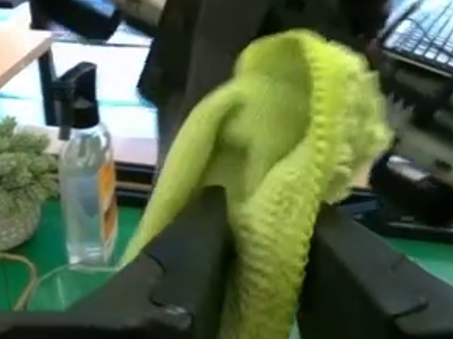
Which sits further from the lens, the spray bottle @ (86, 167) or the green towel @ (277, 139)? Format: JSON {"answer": "spray bottle"}
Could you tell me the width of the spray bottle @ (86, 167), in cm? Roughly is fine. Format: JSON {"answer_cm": 5}
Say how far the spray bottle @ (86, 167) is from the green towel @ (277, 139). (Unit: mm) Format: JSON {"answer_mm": 397}
